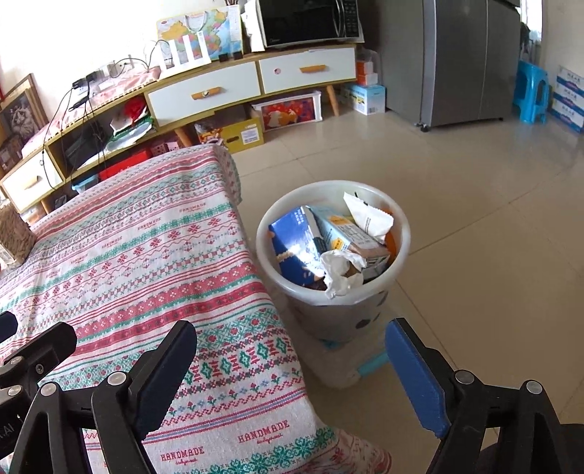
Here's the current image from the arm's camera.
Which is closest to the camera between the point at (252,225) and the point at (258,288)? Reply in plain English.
The point at (258,288), by the look of it.

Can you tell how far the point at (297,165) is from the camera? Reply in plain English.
The point at (297,165) sits about 108.5 cm away.

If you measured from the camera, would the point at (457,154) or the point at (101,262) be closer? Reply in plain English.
The nearer one is the point at (101,262).

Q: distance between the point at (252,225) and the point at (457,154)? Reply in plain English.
It's about 107.8 cm.

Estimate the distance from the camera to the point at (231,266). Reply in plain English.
Its depth is about 31.9 cm.

